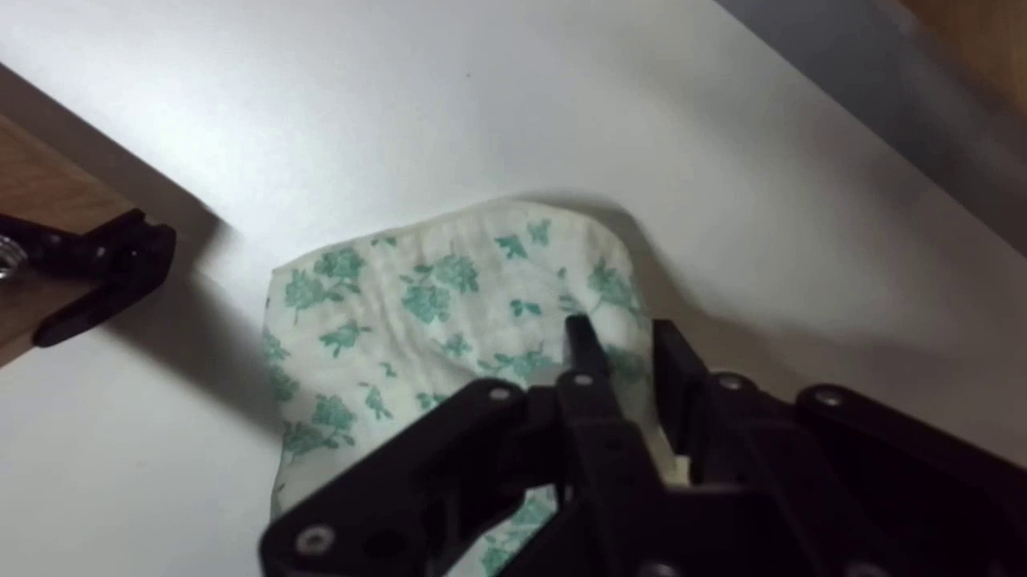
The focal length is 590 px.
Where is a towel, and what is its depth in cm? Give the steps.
Location: (422, 307)
Endpoints: (269, 372), (650, 329)
Apparent size = √((650 - 269)² + (372 - 329)²) = 383 px
Real size ≈ 11.6 cm
Depth = focal length · real size / apparent size = 590 · 11.6 / 383 = 17.9 cm
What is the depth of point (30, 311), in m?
0.15
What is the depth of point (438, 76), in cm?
17.3
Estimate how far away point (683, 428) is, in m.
0.14
